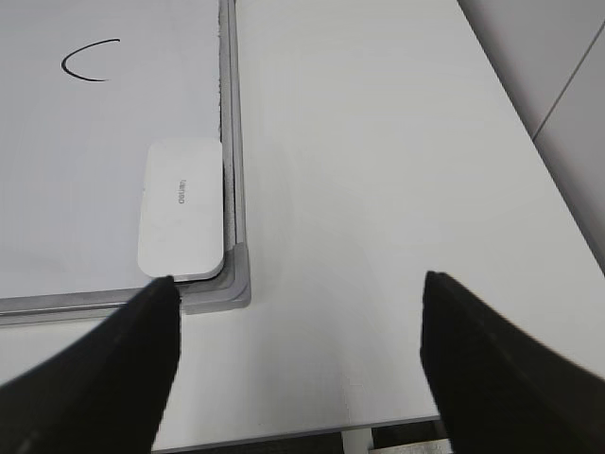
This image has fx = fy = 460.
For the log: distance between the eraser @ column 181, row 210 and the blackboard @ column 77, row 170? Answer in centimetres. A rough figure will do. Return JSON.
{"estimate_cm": 12}
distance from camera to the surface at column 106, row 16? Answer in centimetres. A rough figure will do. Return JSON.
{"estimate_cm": 53}
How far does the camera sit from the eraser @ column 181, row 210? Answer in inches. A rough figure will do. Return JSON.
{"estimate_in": 14}
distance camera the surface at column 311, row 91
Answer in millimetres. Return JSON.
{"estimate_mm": 485}
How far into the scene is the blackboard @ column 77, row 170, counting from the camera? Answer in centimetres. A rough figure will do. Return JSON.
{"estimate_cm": 40}
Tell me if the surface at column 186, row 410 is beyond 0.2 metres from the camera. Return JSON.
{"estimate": true}
